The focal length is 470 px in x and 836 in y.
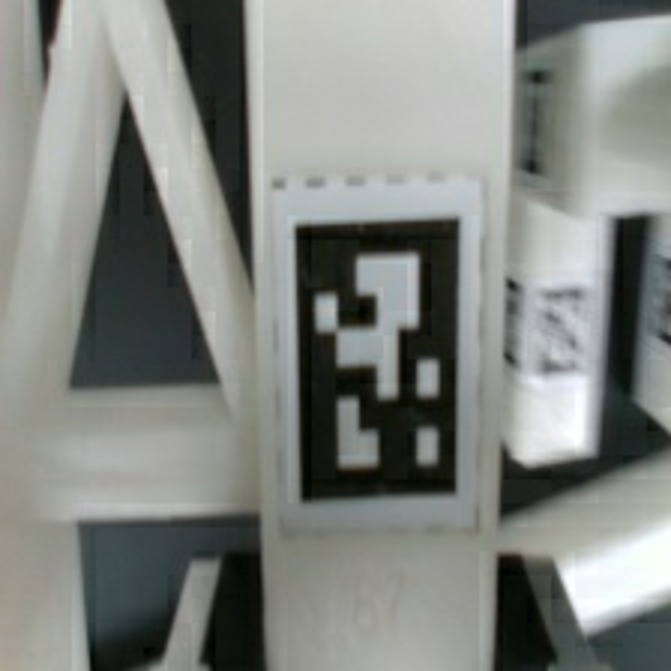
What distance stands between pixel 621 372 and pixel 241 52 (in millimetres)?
188

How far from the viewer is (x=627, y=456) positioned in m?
0.224

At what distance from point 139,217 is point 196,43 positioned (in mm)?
49

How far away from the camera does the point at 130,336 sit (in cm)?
21.4

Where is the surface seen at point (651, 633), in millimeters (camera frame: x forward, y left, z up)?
(234, -154, -85)

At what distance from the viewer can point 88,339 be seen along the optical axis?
0.215 metres

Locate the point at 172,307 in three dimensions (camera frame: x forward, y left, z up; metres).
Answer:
(0.211, 0.075, 0.006)

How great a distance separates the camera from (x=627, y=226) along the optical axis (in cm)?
20.9

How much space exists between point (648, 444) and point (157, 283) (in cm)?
23.0

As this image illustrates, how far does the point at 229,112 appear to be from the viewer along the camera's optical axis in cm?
20.0

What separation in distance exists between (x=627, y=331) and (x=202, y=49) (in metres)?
0.200

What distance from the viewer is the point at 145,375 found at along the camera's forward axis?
0.216 metres

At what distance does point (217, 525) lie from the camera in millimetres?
224

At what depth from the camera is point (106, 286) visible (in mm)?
212

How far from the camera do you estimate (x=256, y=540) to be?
0.735 ft

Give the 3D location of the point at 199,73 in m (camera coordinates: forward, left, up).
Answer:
(0.198, 0.059, 0.060)
